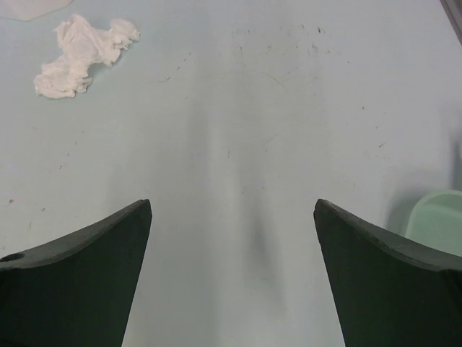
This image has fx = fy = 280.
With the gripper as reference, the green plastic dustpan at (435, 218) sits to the right.
